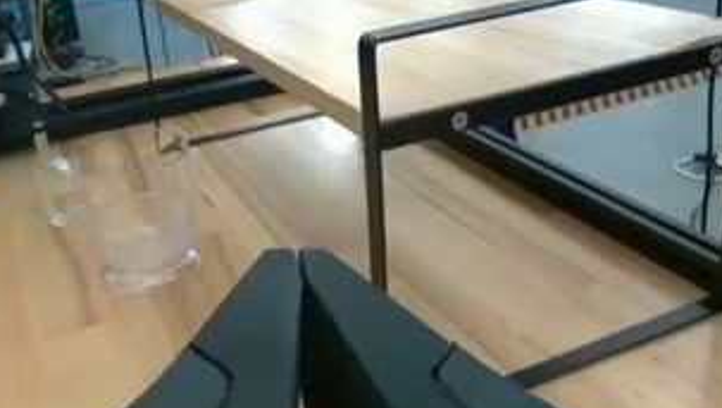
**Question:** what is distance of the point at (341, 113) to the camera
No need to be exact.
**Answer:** 13 inches

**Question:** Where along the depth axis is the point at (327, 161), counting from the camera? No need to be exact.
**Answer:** 25 inches

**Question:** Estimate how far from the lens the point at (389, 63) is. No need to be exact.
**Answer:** 14 inches

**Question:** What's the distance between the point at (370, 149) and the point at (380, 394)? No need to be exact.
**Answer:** 9 inches

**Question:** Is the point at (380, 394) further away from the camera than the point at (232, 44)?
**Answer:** No

